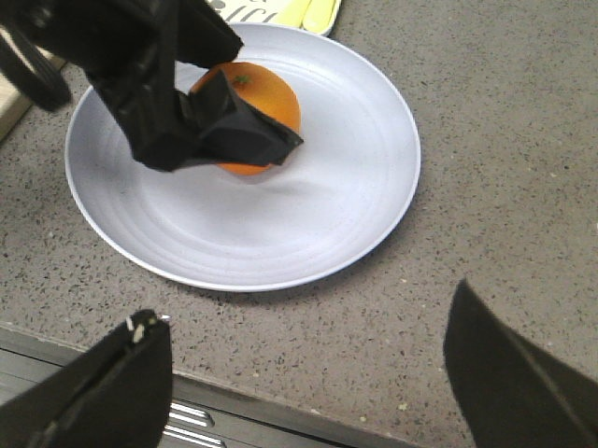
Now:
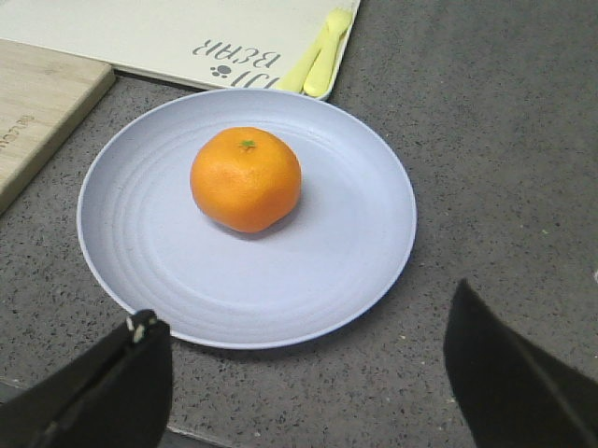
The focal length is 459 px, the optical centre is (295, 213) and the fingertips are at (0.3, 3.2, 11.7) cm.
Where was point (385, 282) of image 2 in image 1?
[386, 227]
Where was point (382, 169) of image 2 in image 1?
[386, 110]
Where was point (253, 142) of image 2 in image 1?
[249, 77]
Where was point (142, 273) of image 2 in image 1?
[136, 216]
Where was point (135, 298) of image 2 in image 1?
[130, 241]
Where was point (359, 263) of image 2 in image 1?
[359, 207]
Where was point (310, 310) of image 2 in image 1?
[309, 253]
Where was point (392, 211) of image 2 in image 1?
[396, 155]
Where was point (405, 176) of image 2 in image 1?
[409, 118]
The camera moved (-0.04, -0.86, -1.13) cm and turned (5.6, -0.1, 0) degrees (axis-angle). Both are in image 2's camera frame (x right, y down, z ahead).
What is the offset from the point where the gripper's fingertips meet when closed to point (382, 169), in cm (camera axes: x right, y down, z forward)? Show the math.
Match in image 1: (386, 110)
Lens distortion: small
Corrected for the turn = (386, 110) rotated by (-5.6, 0.1, 0) degrees = (385, 156)
Shift in y = 156 - 169 = -13 px
Pixels from centre = 156 - 213 = -57 px
Depth = (focal length * move down - pixels from centre * move ahead) / shift = (459 * (-0.86) - (-57) * (-1.13)) / (-13) = (-394.74 - 64.41) / (-13) = -459.15 / (-13) = 35.3 cm
Right of the camera = (x - centre x) * depth / focal length = (382 - 295) * 35.3 / 459 = 6.7 cm
Down from the camera = (y - centre y) * depth / focal length = (169 - 213) * 35.3 / 459 = -3.4 cm
Offset = (right, down, depth) - fingertips = (6.7, -3.4, 35.3) - (0.3, 3.2, 11.7) = (6.4, -6.6, 23.6) cm
Between the fingers? no
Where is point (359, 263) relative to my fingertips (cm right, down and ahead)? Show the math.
Match in image 1: (359, 207)
Lens distortion: small
Corrected for the turn = (359, 207) rotated by (-5.6, 0.1, 0) degrees = (360, 252)
Shift in y = 252 - 263 = -11 px
Pixels from centre = 252 - 213 = 39 px
Depth = (focal length * move down - pixels from centre * move ahead) / shift = (459 * (-0.86) - 39 * (-1.13)) / (-11) = (-394.74 - (-44.07)) / (-11) = -350.67 / (-11) = 31.9 cm
Right of the camera = (x - centre x) * depth / focal length = (359 - 295) * 31.9 / 459 = 4.4 cm
Down from the camera = (y - centre y) * depth / focal length = (263 - 213) * 31.9 / 459 = 3.5 cm
Offset = (right, down, depth) - fingertips = (4.4, 3.5, 31.9) - (0.3, 3.2, 11.7) = (4.1, 0.3, 20.2) cm
Between the fingers? no
